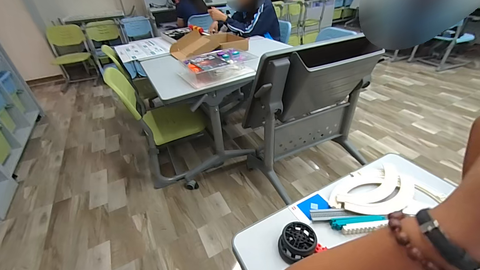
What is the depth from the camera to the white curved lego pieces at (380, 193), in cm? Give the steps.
Opposite edges: (332, 207), (406, 176)
Real size across the view ≈ 17.4 cm
Size in the image = √((406 - 332)² + (207 - 176)²) = 80 px
Focal length ≈ 220 px
Depth = focal length · real size / size in the image = 220 · 17.4 / 80 = 47.8 cm
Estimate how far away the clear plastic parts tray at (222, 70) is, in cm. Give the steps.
Opposite edges: (181, 77), (256, 56)
Real size across the view ≈ 41.2 cm
Size in the image = √((256 - 181)² + (77 - 56)²) = 78 px
Depth = focal length · real size / size in the image = 220 · 41.2 / 78 = 116.2 cm
